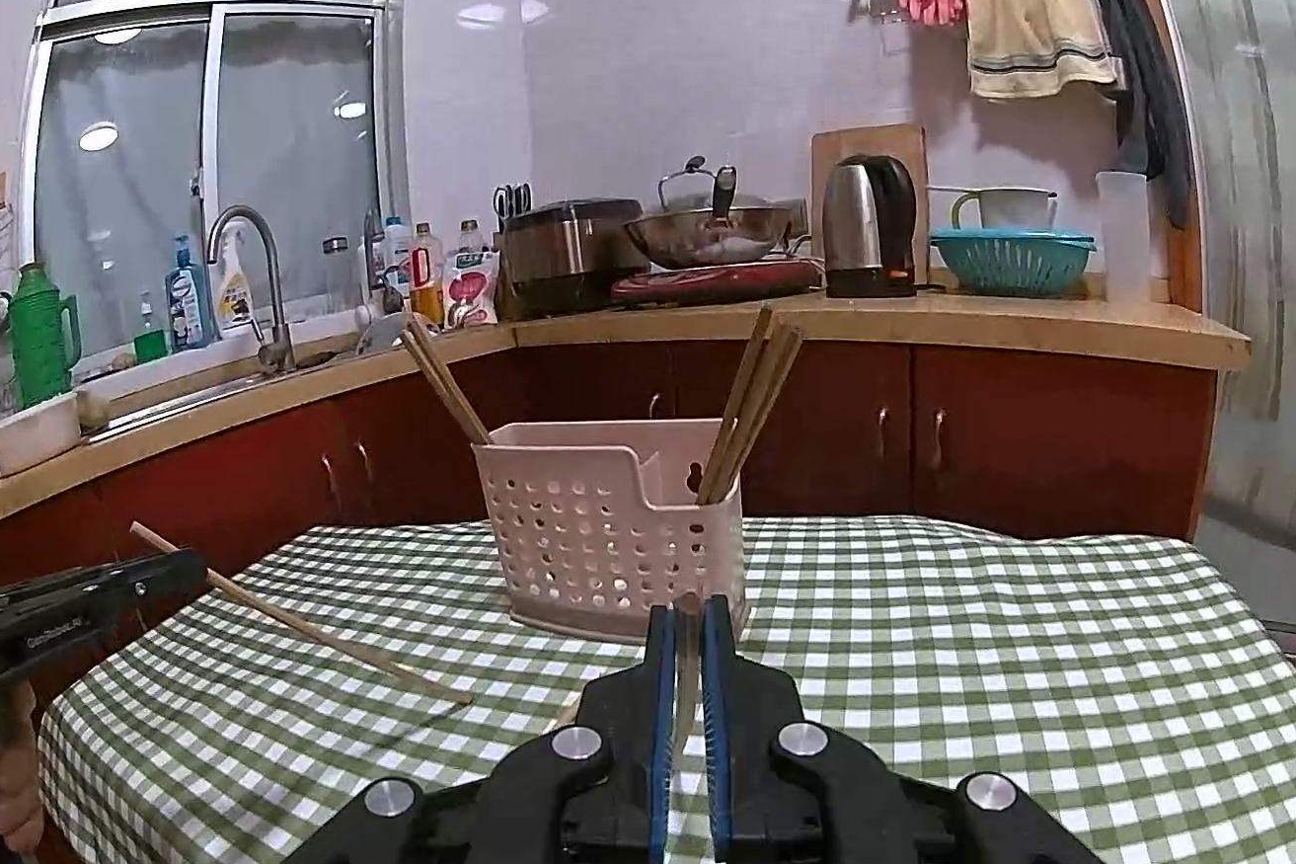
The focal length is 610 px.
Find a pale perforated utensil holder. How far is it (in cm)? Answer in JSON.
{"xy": [601, 525], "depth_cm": 39.5}
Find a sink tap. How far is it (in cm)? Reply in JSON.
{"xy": [272, 352], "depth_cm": 105.9}
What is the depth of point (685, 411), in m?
0.90
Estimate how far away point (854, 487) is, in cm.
77.6
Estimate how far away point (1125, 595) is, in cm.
37.9
